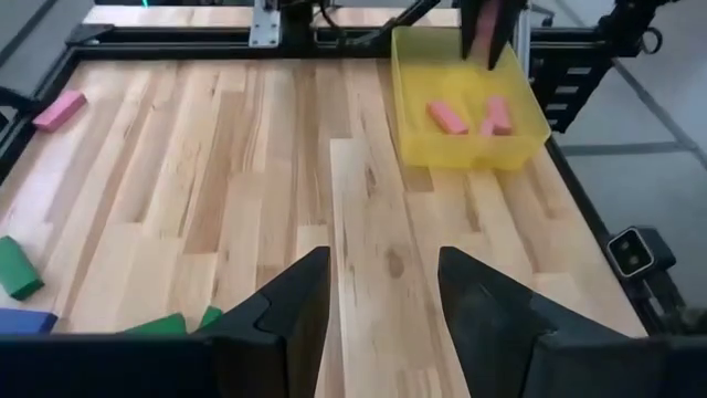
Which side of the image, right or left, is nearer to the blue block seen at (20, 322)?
left
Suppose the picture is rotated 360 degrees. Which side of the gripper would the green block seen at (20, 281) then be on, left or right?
left
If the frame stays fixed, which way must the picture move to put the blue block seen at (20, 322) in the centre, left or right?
right
